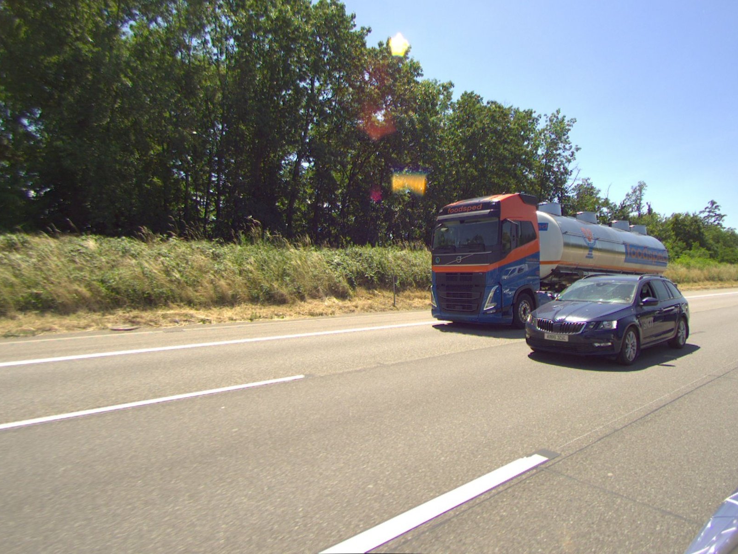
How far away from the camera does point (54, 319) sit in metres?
11.4

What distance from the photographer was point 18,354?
840 centimetres

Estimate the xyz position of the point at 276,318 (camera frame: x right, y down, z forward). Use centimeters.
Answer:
(-291, 127, 1455)

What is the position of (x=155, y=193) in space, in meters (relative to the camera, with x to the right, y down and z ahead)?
(-12.29, -4.63, 26.41)

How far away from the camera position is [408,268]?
71.3 ft

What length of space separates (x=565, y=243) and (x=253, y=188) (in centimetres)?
2068

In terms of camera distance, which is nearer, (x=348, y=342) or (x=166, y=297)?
(x=348, y=342)

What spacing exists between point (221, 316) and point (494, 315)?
7890mm

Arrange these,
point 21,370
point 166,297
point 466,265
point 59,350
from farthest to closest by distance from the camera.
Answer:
point 166,297, point 466,265, point 59,350, point 21,370

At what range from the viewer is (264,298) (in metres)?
16.0

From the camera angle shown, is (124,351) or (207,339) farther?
(207,339)

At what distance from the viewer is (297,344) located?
9478 mm

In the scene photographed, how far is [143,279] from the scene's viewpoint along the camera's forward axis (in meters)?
13.7

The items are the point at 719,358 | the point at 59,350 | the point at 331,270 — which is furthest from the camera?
the point at 331,270

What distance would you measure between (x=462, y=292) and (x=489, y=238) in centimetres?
248

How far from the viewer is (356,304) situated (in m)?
17.6

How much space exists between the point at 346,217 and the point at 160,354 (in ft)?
106

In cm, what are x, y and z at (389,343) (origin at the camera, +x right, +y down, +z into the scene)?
(42, 132, 946)

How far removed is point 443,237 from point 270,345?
6.56 metres

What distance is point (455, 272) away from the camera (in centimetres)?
1313

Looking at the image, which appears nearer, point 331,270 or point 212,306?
point 212,306

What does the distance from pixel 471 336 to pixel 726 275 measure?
62.7m

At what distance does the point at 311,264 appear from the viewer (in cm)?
1866
